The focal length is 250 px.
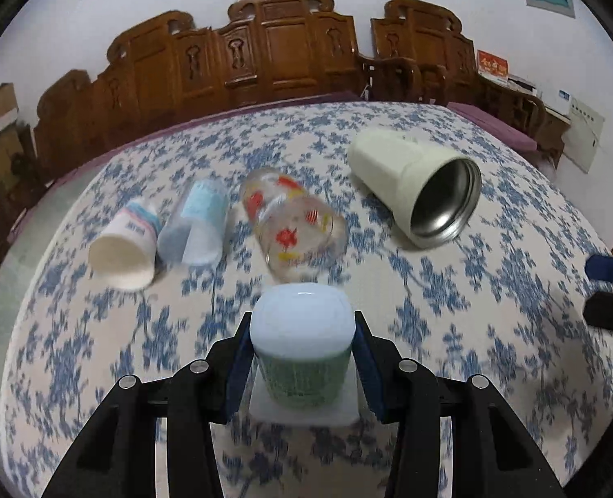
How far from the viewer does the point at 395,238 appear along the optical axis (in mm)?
227

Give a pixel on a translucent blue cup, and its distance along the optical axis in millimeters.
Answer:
(199,233), 196 millimeters

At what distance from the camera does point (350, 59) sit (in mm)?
989

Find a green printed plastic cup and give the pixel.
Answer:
[303, 370]

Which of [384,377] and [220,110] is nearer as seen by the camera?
[384,377]

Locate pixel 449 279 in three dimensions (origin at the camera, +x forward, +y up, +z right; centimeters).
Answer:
(19.0, -2.5, 12.3)

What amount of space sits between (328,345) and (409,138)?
20.5cm

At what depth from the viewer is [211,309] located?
187mm

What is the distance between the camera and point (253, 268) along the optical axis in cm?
21.5

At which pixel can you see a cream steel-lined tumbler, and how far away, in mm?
(419, 190), 164 mm

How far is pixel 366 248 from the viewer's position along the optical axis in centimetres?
22.1

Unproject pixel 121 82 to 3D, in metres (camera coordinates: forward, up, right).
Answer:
(0.840, 0.904, -0.988)

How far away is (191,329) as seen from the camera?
0.174 meters

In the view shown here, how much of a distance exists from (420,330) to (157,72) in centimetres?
146.5

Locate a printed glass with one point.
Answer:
(295, 231)

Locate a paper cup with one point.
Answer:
(123, 244)

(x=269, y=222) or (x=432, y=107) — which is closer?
(x=269, y=222)

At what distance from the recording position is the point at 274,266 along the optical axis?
211mm

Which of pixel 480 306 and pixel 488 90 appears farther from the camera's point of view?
pixel 488 90

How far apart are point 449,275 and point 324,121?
40.2cm

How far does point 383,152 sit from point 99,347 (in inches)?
12.64

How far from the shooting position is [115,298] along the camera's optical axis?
7.76 inches
